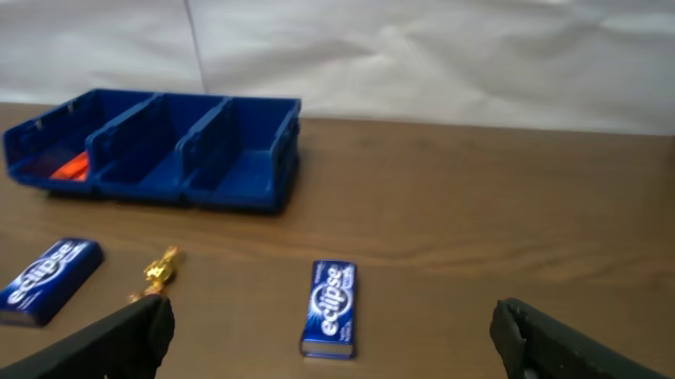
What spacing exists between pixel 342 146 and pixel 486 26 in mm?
272

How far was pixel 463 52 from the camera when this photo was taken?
1.707ft

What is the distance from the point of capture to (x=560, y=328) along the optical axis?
2.97 inches

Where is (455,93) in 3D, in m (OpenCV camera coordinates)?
(0.194, -0.162, 0.558)

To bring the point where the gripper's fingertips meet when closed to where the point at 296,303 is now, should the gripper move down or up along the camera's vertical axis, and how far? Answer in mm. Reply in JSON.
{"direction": "down", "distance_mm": 63}

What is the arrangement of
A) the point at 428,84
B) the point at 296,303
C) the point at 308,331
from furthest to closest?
the point at 428,84, the point at 296,303, the point at 308,331

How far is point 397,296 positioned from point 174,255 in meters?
0.206

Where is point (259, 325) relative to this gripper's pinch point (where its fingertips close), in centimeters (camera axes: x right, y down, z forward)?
(-6.0, 7.5, 17.3)

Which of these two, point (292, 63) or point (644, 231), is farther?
point (292, 63)

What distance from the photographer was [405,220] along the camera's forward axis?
0.383 m

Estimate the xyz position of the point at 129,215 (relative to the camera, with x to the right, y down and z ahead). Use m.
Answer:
(-0.230, 0.025, 0.382)

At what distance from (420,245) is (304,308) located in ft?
0.445

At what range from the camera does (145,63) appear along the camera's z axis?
1.895 ft

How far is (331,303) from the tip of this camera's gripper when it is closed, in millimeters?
174

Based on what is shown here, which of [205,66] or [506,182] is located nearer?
[506,182]

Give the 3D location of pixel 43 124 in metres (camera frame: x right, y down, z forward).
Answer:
(-0.340, -0.079, 0.399)

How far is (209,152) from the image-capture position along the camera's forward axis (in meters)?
0.401

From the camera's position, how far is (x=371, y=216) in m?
0.387

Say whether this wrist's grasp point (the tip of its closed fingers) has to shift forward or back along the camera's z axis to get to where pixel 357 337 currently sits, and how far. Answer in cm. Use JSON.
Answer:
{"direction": "forward", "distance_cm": 16.6}

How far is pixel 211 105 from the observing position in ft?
1.554

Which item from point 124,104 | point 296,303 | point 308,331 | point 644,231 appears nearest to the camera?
point 308,331

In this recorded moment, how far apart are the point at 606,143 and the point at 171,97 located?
664mm

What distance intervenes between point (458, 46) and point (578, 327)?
408mm

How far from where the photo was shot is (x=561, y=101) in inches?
21.73

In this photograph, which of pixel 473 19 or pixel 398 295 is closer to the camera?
pixel 398 295

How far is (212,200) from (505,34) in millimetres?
468

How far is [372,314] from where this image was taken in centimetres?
28.2
